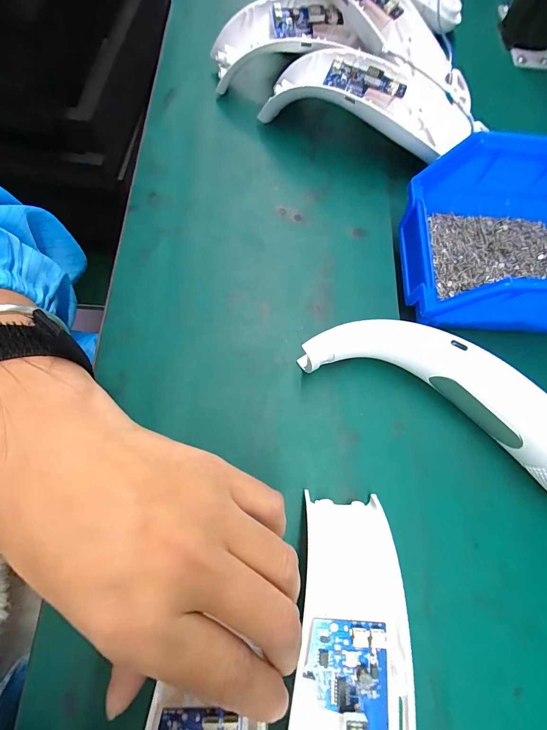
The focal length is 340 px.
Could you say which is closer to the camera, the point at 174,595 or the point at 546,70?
the point at 174,595

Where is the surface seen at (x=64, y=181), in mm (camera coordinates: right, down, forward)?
(-226, -198, 365)

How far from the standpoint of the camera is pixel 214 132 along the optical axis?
297 mm

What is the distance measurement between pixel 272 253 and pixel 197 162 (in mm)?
109

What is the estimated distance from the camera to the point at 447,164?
221mm

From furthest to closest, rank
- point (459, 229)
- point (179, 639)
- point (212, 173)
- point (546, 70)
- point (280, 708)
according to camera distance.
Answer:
point (546, 70)
point (212, 173)
point (459, 229)
point (280, 708)
point (179, 639)

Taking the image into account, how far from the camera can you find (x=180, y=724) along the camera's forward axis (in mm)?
132

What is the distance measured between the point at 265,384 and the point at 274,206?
147 mm

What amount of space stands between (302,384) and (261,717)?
15.5 cm

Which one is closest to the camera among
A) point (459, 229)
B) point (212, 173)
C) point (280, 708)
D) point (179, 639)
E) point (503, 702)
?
point (179, 639)

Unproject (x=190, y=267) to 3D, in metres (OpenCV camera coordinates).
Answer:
(-0.061, -0.071, 0.247)

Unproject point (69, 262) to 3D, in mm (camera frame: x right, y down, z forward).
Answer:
(-130, -65, 216)

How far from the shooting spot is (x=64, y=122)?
1.038 feet

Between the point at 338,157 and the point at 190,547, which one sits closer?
the point at 190,547

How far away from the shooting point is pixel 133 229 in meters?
0.256

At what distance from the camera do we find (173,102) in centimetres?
30.5

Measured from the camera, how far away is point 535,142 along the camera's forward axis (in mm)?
207

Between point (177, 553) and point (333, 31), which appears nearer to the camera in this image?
point (177, 553)

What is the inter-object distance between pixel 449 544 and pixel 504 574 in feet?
0.108

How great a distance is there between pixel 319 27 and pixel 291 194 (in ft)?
0.477

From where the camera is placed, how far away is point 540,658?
7.22 inches

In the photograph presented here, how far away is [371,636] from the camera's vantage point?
0.470 ft

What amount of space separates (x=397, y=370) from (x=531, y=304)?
8.6 cm
